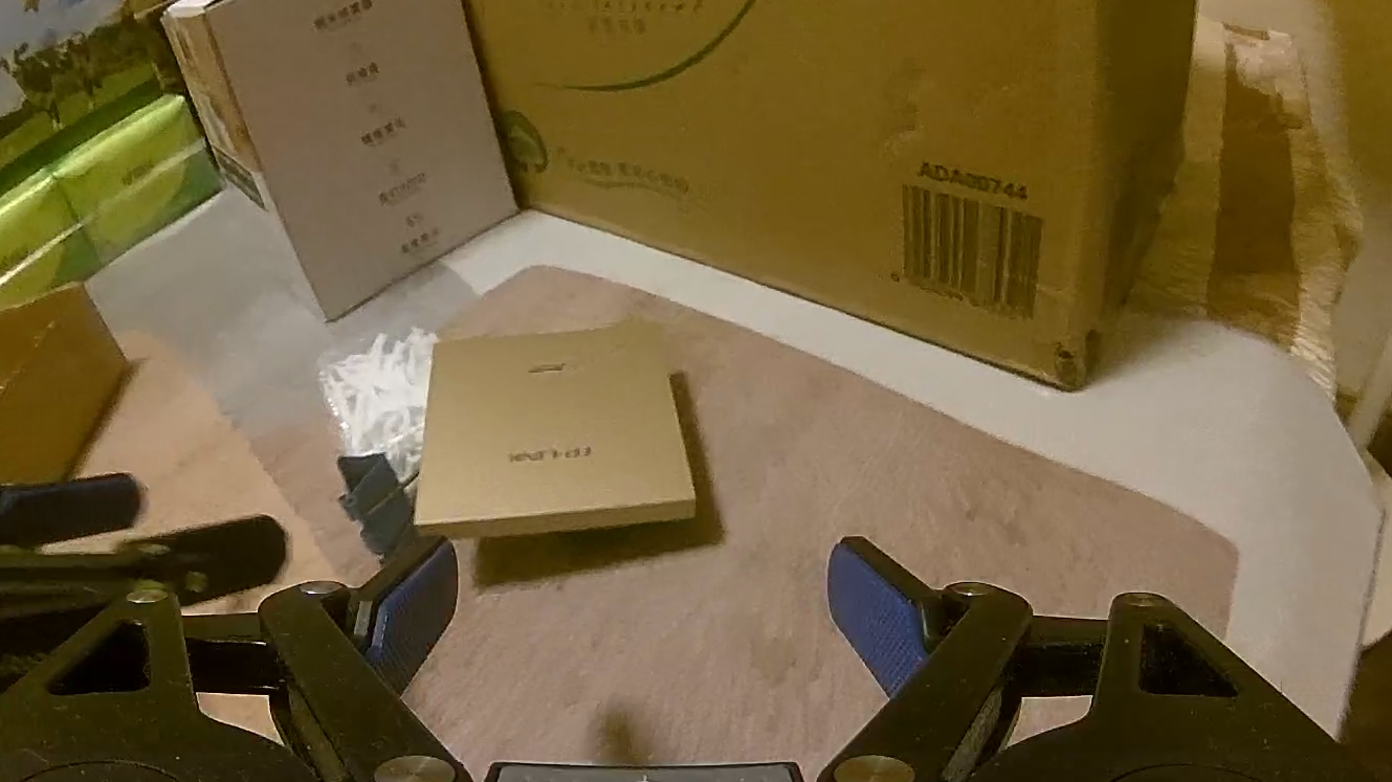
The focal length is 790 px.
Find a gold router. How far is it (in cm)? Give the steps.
Position in the image: (549, 429)
Edges: (425, 444), (677, 417)
Span in pixels = √((677 − 425)² + (444 − 417)²) = 253 px
Real span ≈ 8.4 cm
Depth = focal length × real span / span in pixels = 790 × 8.4 / 253 = 26.2 cm
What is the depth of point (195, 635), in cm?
8.1
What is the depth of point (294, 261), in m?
0.38
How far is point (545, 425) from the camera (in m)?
0.26
